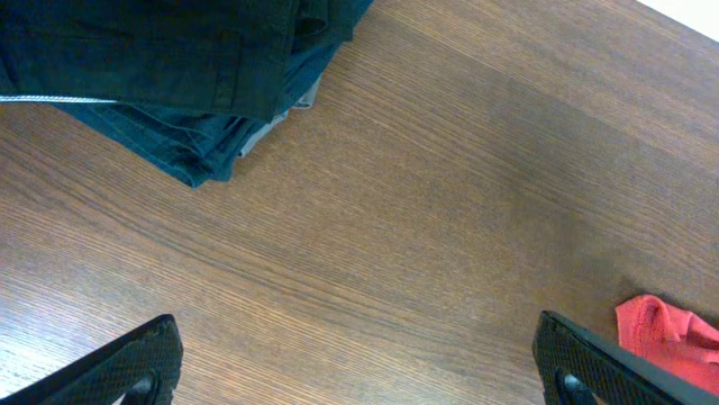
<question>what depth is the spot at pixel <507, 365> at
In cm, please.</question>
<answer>About 31.6 cm.</answer>
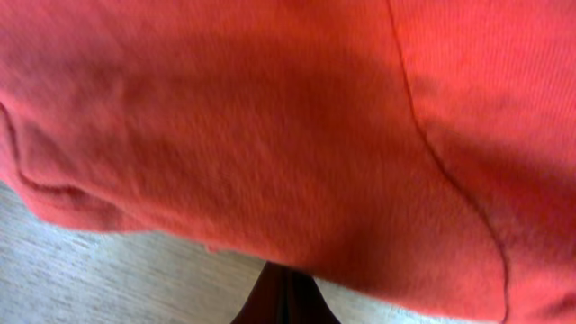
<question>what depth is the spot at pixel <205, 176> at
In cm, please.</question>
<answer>About 9.3 cm.</answer>
